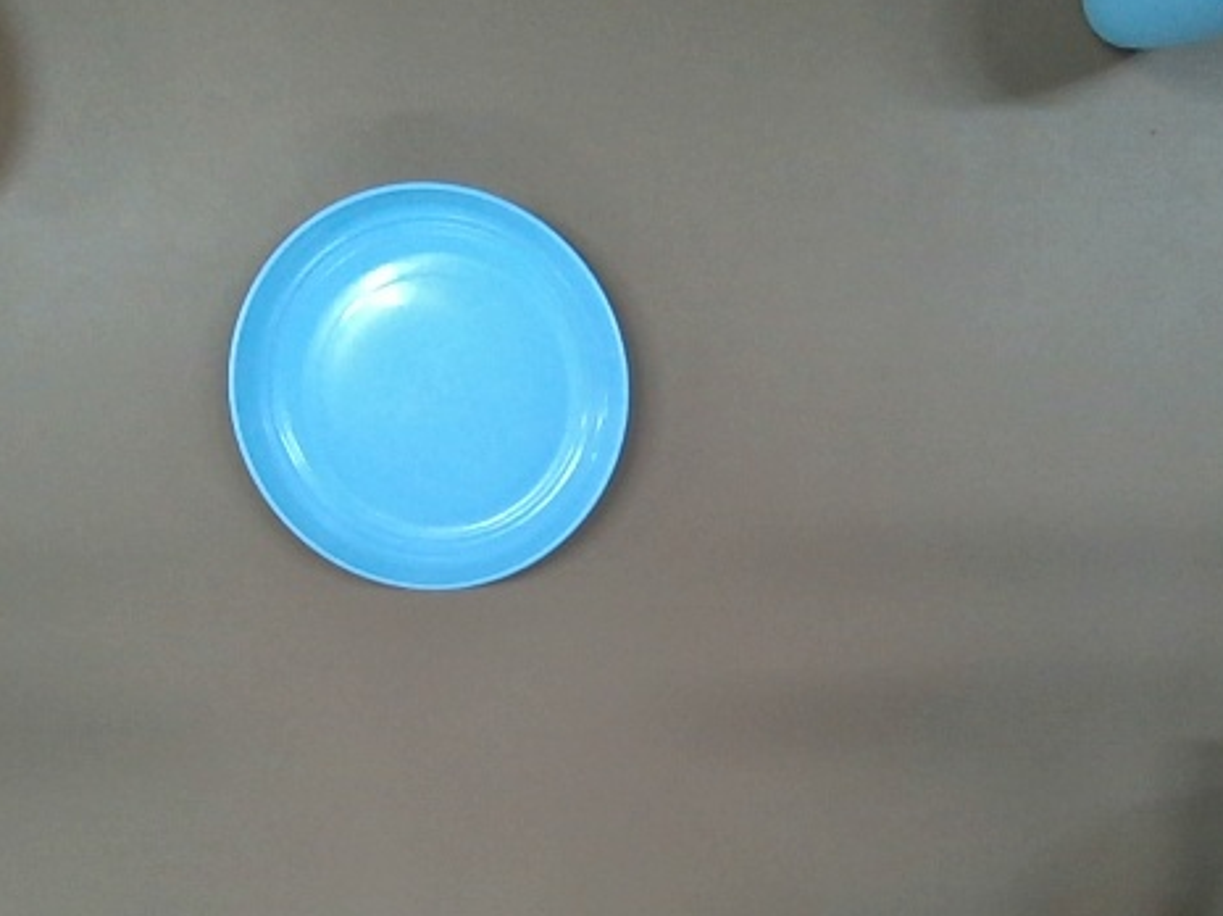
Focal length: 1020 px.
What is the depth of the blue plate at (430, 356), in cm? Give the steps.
Actual size ≈ 19.8 cm
Opposite edges: (428, 185), (428, 588)
Size in pixels = 588 - 185 = 403 px
Depth = focal length * actual size / size in pixels = 1020 * 19.8 / 403 = 50.1 cm
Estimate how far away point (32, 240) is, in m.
0.513
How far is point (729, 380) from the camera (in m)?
0.522
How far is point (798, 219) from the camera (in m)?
0.502
